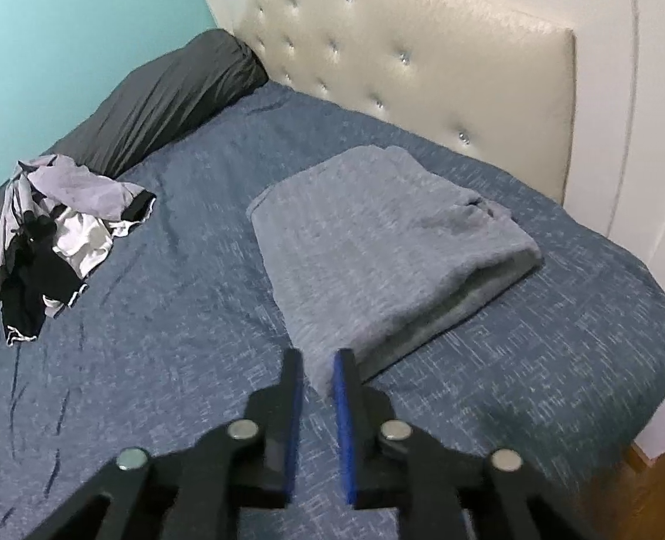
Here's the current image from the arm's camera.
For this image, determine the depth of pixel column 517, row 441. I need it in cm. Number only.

22.3

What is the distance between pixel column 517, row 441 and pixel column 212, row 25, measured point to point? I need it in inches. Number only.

55.6

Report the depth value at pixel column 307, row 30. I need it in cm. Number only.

58.0

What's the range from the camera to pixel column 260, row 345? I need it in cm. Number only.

36.4

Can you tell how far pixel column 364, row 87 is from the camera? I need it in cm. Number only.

56.2

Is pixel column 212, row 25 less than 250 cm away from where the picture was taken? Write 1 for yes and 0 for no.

1

